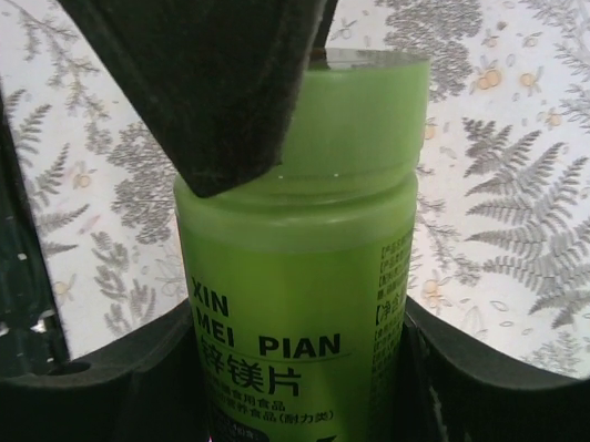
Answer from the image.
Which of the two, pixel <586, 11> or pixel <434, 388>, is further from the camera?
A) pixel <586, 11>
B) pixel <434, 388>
A
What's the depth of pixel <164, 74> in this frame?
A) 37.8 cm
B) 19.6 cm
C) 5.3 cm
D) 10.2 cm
C
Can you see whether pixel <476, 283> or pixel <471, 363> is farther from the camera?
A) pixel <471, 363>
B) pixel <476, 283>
B
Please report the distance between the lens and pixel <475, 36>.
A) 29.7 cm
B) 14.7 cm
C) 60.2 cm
A
